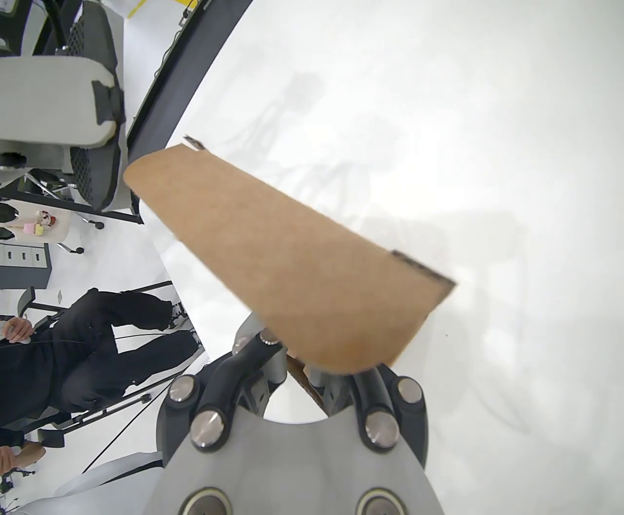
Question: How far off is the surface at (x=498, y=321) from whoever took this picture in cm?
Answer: 16.3 centimetres

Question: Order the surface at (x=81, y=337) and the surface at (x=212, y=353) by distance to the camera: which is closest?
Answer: the surface at (x=212, y=353)

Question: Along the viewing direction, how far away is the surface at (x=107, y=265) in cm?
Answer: 147.1 centimetres

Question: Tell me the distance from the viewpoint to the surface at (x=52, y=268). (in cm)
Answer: 196.0 centimetres

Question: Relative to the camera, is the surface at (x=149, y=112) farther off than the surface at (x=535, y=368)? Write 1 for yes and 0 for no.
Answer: 1

